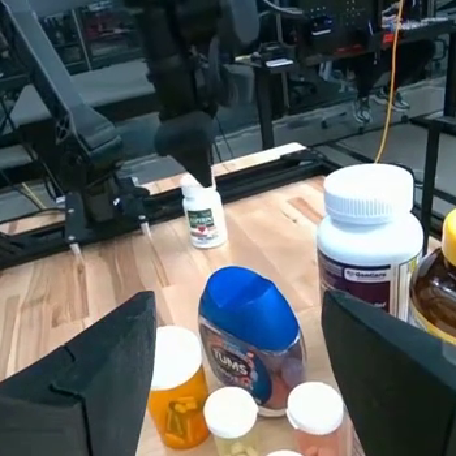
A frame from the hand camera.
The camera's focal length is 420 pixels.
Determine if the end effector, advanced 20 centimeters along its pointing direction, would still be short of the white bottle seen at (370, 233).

No.

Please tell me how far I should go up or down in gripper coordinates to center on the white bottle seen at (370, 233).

Down: 2.8 centimeters.

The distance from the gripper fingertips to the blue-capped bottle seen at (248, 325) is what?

12.7 centimeters.

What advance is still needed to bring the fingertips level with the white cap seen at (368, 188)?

14.0 centimeters.

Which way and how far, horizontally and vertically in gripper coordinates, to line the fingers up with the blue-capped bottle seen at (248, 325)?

Right: 1.2 centimeters, down: 7.1 centimeters.

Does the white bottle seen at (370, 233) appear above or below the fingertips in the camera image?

Above.

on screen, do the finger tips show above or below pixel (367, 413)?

Above.

